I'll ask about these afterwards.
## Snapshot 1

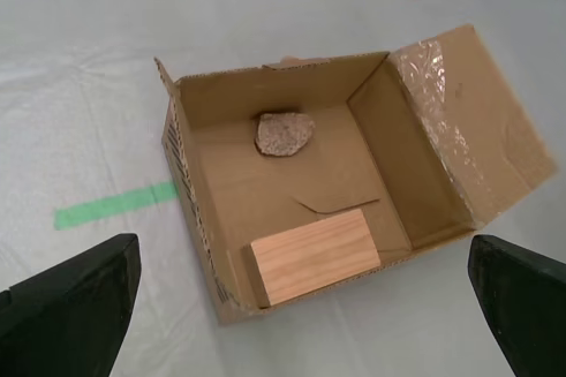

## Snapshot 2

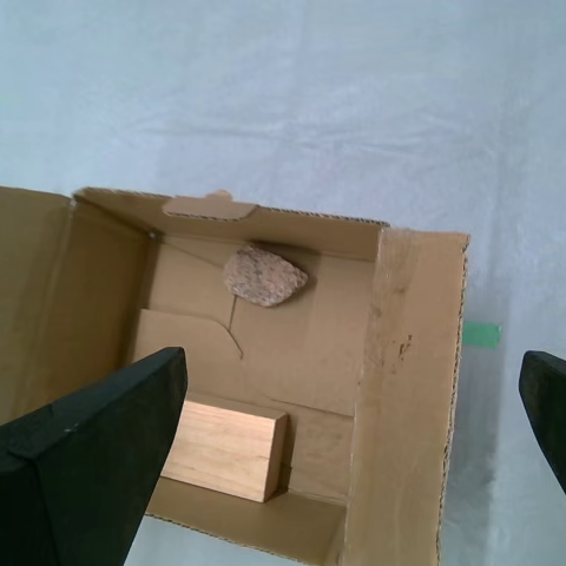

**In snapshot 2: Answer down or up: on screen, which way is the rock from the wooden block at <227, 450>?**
up

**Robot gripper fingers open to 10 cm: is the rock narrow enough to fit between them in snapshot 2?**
yep

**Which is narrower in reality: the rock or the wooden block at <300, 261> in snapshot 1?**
the rock

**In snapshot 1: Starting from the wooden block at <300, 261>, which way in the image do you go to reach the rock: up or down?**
up

